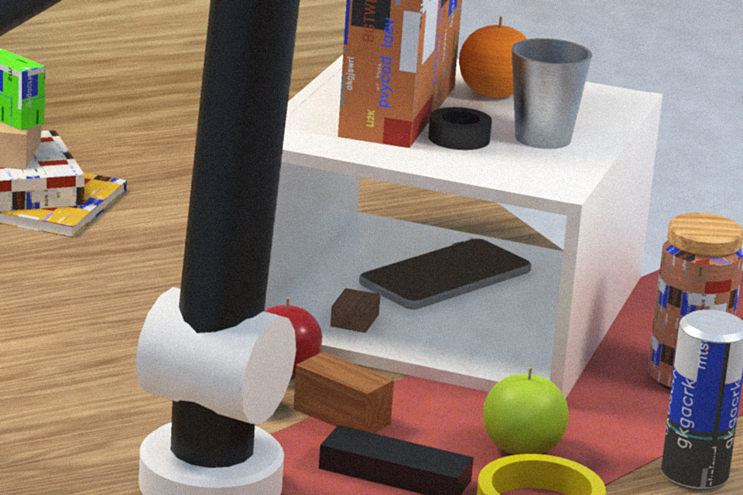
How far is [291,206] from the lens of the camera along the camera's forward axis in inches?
84.71

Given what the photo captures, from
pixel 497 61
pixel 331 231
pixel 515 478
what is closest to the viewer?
pixel 515 478

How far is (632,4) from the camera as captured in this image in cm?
521.6

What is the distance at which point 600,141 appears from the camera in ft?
6.852

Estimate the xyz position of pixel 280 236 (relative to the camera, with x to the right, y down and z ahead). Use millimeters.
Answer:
(-79, -10, 2138)

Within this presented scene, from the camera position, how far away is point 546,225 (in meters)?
4.059

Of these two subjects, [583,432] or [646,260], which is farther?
[646,260]

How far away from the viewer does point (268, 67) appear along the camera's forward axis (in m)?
1.723

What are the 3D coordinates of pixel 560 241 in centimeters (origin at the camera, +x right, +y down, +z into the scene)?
(30.8, -0.9, 400.0)

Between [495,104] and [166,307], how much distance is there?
471 millimetres

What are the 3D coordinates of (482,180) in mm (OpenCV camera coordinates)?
(90, -54, 1987)

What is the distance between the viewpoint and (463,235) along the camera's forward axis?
2.314 metres

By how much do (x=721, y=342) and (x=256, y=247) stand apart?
1.197 feet

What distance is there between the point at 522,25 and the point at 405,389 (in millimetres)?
3067

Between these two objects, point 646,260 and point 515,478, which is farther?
point 646,260

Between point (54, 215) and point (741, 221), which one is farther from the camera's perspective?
point (741, 221)

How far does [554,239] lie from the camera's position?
400.7 centimetres

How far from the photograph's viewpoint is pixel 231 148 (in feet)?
5.696

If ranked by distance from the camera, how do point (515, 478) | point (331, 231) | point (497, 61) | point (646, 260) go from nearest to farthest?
1. point (515, 478)
2. point (497, 61)
3. point (331, 231)
4. point (646, 260)

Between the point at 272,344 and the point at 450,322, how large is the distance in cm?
37.2

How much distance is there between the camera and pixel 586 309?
2052mm

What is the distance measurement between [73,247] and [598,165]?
20.36 inches

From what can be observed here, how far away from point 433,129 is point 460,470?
0.327 metres
